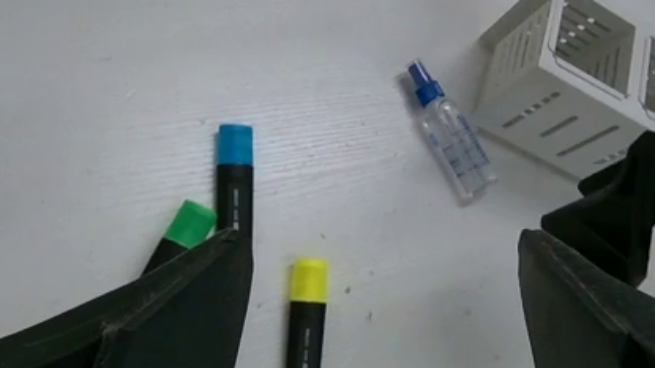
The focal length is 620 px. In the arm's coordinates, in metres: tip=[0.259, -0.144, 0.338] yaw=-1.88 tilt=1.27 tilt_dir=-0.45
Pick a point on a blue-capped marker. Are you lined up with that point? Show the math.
Blue-capped marker: pixel (235, 172)
Going straight down, the gripper lands at: (206, 345)
Error right in the picture ~ 0.006 m
Error up in the picture ~ 0.122 m
Picture right, in the arm's axes = (cos(yaw), sin(yaw)) = (cos(-1.88), sin(-1.88)) = (-0.304, -0.953)
Picture up, in the arm's axes = (-sin(yaw), cos(yaw)) = (0.953, -0.304)
Move = error right * picture right + error up * picture up = 0.006 * (-0.304, -0.953) + 0.122 * (0.953, -0.304) = (0.114, -0.043) m
Goal = tip + move = (0.259, -0.144) + (0.114, -0.043) = (0.373, -0.187) m
Length of the move = sqrt(0.114**2 + (-0.043)**2) = 0.122 m
Lined up (within 0.02 m)? 0.122 >= 0.02, so no
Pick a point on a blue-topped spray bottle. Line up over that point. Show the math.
Blue-topped spray bottle: pixel (453, 141)
Going straight down, the gripper lands at: (206, 345)
Error right in the picture ~ 0.199 m
Error up in the picture ~ 0.184 m
Picture right, in the arm's axes = (cos(yaw), sin(yaw)) = (cos(-1.88), sin(-1.88)) = (-0.304, -0.953)
Picture up, in the arm's axes = (-sin(yaw), cos(yaw)) = (0.953, -0.304)
Move = error right * picture right + error up * picture up = 0.199 * (-0.304, -0.953) + 0.184 * (0.953, -0.304) = (0.115, -0.246) m
Goal = tip + move = (0.259, -0.144) + (0.115, -0.246) = (0.374, -0.390) m
Length of the move = sqrt(0.115**2 + (-0.246)**2) = 0.272 m
Lined up before the move (within 0.02 m)? 0.272 >= 0.02, so no
